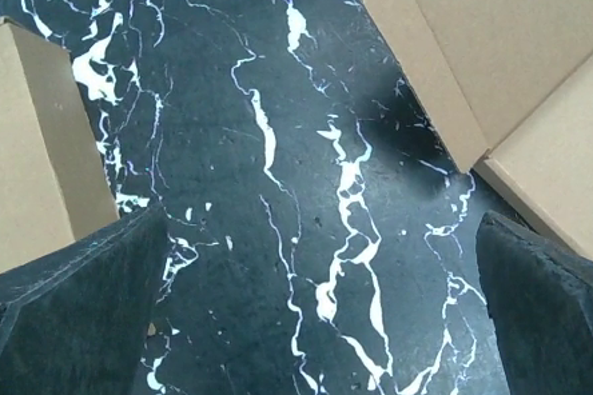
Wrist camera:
### How distant is the box @ (580, 52) from the gripper fingertips? (Unit: mm) Reply in plain English.
It's 200 millimetres.

